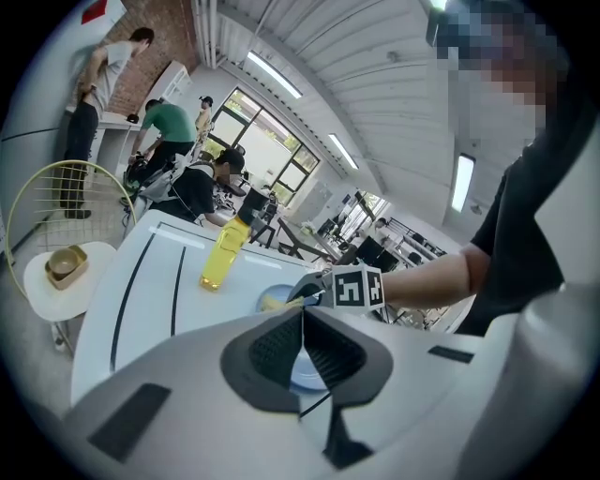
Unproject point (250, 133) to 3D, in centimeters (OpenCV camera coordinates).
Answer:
(-141.8, -294.9, 329.4)

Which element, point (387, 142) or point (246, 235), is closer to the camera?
point (246, 235)

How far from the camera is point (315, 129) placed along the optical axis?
3.439m

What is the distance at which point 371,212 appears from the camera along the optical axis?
14.003 ft

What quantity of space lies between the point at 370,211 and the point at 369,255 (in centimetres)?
231.4

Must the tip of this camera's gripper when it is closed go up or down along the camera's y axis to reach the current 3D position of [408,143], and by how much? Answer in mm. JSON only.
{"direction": "up", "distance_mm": 1658}

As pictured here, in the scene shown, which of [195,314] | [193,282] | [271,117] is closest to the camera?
[195,314]

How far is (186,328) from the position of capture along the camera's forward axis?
155 mm

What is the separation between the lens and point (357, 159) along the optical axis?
3.162 m

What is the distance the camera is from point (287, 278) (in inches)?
18.18

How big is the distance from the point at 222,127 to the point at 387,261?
5.042 meters

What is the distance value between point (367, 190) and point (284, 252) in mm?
3659

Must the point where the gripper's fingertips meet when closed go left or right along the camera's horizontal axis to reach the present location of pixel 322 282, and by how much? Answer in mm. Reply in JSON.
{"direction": "right", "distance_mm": 34}

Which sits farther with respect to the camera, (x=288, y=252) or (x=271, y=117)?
(x=271, y=117)

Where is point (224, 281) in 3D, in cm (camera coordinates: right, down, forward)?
(-17.1, 9.5, 28.4)

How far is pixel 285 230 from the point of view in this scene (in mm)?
1661

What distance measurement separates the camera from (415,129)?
1423 mm

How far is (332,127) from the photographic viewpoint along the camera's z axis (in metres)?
2.851

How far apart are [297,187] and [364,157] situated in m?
2.449

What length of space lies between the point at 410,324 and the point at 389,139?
11.271ft

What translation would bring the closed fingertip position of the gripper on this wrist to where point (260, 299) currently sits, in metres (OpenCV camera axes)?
(-0.093, 0.071, 0.161)

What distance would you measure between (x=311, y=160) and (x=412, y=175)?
313.9 centimetres

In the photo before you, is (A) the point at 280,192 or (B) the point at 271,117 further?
(A) the point at 280,192

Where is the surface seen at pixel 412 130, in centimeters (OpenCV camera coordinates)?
(167.3, -162.8, 147.7)

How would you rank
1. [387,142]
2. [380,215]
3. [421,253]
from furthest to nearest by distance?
1. [380,215]
2. [421,253]
3. [387,142]

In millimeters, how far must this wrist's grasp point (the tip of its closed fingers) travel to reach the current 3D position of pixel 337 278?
129

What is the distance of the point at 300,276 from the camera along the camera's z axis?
0.538 m
